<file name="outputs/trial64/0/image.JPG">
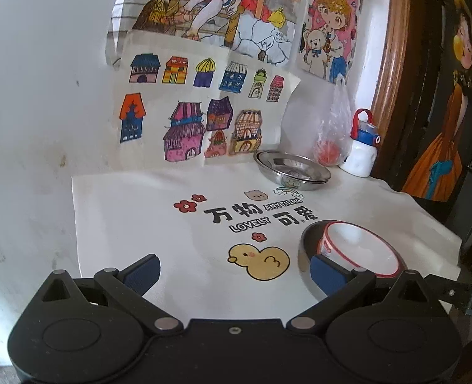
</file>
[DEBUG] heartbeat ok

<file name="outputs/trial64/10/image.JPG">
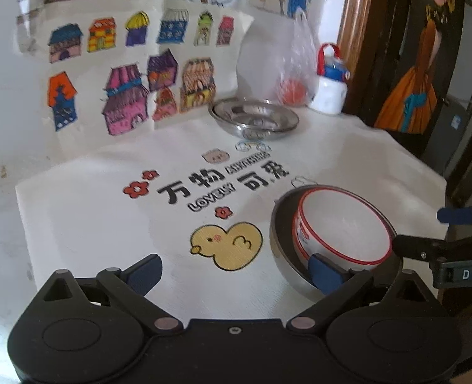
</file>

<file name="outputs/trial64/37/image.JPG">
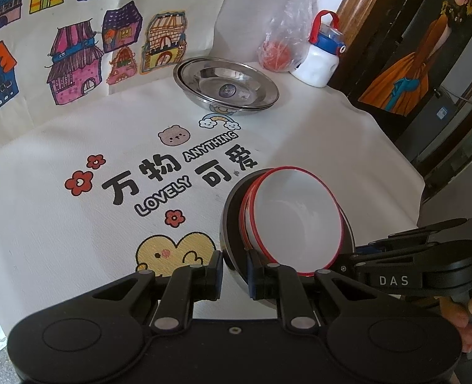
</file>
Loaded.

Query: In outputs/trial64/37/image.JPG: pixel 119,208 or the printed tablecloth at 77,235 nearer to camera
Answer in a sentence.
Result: The printed tablecloth at 77,235 is nearer.
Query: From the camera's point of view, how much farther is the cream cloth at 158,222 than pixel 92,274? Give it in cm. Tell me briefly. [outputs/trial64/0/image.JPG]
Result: 9.3 centimetres behind.
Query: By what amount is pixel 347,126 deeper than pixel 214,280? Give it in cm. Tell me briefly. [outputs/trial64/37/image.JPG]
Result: Approximately 34.0 centimetres.
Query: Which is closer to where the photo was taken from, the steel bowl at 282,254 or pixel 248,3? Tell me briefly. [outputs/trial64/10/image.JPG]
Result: The steel bowl at 282,254, it seems.
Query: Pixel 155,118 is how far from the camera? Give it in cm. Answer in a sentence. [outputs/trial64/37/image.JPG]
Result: It's about 28.3 centimetres away.
